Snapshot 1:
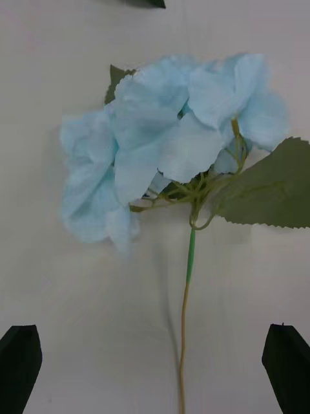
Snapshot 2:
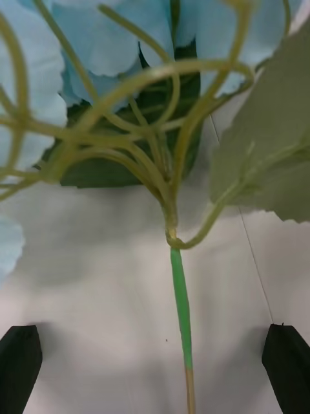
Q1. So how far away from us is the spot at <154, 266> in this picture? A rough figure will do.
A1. 105 mm.

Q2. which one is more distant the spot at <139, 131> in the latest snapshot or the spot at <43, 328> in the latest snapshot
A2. The spot at <43, 328> in the latest snapshot.

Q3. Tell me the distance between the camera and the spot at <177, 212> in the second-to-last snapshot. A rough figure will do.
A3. 214 mm.

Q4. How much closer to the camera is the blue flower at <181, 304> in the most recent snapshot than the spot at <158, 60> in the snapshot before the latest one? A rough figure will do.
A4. 95 mm.

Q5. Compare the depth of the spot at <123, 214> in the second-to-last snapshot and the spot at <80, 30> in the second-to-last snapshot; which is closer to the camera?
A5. The spot at <123, 214> in the second-to-last snapshot.

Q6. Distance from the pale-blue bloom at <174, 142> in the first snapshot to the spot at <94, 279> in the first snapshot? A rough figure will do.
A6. 129 mm.

